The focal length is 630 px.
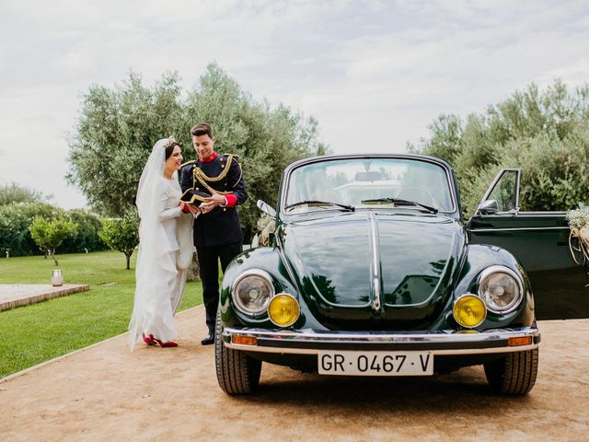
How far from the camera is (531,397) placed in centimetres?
386

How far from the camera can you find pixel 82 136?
19.1m

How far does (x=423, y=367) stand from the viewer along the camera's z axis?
3.29 meters

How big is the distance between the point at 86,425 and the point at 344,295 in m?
1.59

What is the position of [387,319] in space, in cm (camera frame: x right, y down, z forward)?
(51, 53, 342)

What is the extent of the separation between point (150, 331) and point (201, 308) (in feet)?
11.0

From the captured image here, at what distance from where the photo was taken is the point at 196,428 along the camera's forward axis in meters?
3.32

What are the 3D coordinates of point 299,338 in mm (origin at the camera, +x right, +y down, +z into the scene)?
(27, 630, 3367)

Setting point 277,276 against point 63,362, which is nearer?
point 277,276

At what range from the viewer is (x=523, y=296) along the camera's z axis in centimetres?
352

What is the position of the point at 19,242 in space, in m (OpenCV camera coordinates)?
(-16.52, 1.30, 37.69)

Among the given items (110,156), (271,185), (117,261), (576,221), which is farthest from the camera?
(117,261)

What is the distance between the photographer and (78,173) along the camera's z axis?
18.9 metres

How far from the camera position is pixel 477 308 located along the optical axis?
3445mm

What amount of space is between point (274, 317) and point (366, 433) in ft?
2.59

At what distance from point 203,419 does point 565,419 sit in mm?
1969

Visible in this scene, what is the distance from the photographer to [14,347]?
661cm

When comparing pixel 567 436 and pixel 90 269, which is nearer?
pixel 567 436

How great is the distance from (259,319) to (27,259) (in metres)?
33.6

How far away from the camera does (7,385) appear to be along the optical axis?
451cm

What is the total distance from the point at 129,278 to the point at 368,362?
17.3 metres

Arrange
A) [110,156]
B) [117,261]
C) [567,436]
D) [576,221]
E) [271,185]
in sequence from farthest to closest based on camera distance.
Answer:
[117,261] > [271,185] > [110,156] > [576,221] > [567,436]

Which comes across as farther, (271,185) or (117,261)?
(117,261)
